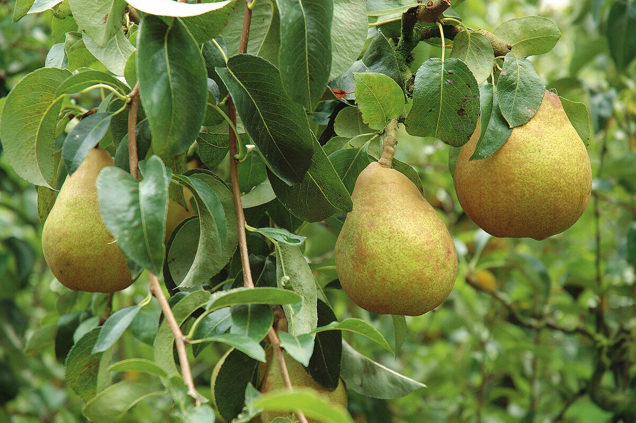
(1) will need to grip the pear @ x=394, y=247, how wide is it
Answer in mm. Roughly is fine. Return JSON.
Solution: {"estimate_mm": 75}
(2) Planning a pinch grasp on the green leaf @ x=171, y=83: how wide is it? Answer in mm. Roughly is fine. Return JSON.
Solution: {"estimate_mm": 38}
(3) Find the distance between the pear @ x=394, y=247 and the camera. Answer in mm. Roughly is fine. Return JSON.
Solution: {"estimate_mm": 543}
(4) i need the depth for the green leaf @ x=171, y=83
Answer in mm. Roughly is fine. Return JSON.
Solution: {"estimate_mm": 482}
(5) What does the green leaf @ x=171, y=83 measure lengthwise? Answer in mm. Roughly is fine. Return JSON.
Solution: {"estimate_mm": 85}
